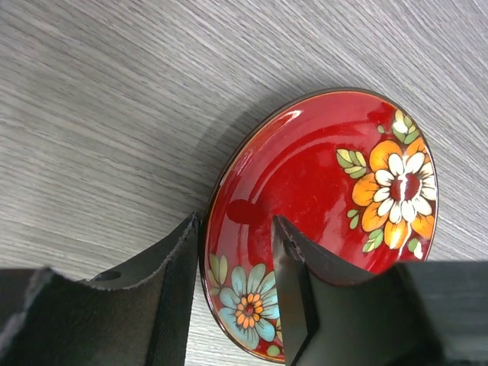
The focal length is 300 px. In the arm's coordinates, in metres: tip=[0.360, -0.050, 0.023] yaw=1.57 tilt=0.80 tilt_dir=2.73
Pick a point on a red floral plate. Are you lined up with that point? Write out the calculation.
Red floral plate: at (339, 163)
Where the gripper would land if lowered vertically: (237, 220)
Gap right in the picture ≈ 0.062 m
Gap up in the picture ≈ 0.026 m
Picture right, in the arm's axes = (cos(yaw), sin(yaw)) = (cos(1.57), sin(1.57)) = (0.001, 1.000)
Picture up, in the arm's axes = (-sin(yaw), cos(yaw)) = (-1.000, 0.001)
Move = gap right × picture right + gap up × picture up = 0.062 × (0.001, 1.000) + 0.026 × (-1.000, 0.001) = (-0.026, 0.062) m
New position = tip + move = (0.360, -0.050) + (-0.026, 0.062) = (0.334, 0.012) m
Length of the move = √((-0.026)² + 0.062²) = 0.067 m
Lined up (within 0.02 m)? 0.067 ≥ 0.02, so no
